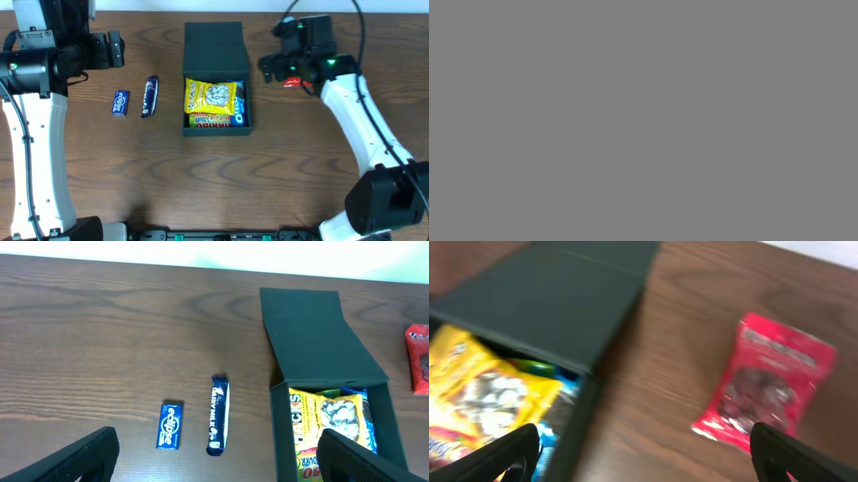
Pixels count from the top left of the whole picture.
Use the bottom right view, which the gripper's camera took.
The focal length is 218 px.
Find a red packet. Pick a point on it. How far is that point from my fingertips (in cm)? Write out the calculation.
Where the fingertips would meet: at (641, 440), depth ≈ 9.5 cm
Red packet: at (767, 386), depth ≈ 25.0 cm
Forward = object depth - fingertip depth = 25.0 - 9.5 = 15.5 cm
Right of the fingertips ≈ 14.6 cm
Down from the fingertips ≈ -0.5 cm
Total distance = √(forward² + right² + down²) = √(15.5² + 14.6² + (-0.5)²) = 21.3 cm
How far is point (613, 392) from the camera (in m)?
0.285
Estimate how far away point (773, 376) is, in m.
0.252
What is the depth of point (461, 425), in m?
0.239
